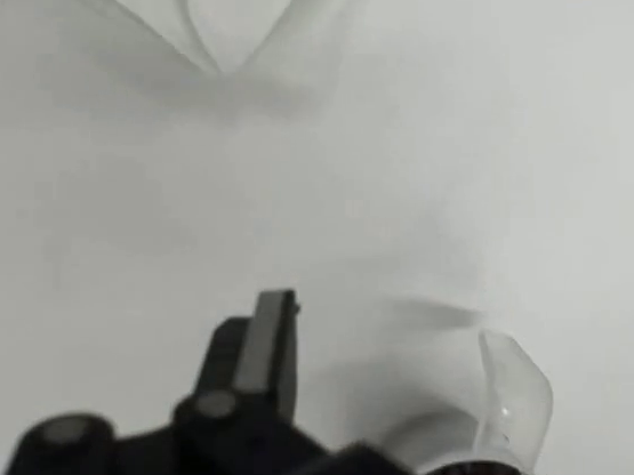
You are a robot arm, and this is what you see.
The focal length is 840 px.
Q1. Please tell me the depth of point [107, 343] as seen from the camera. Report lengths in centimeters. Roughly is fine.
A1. 40 cm.

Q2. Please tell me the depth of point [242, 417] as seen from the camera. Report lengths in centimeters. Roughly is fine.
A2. 11 cm.

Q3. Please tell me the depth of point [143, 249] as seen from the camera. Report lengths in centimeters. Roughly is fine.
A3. 40 cm.

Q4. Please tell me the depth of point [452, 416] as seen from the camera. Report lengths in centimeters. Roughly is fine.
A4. 41 cm.

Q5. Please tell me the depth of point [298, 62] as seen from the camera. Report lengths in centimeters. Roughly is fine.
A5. 40 cm.

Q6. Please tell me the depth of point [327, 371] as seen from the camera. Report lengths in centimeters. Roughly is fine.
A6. 41 cm.

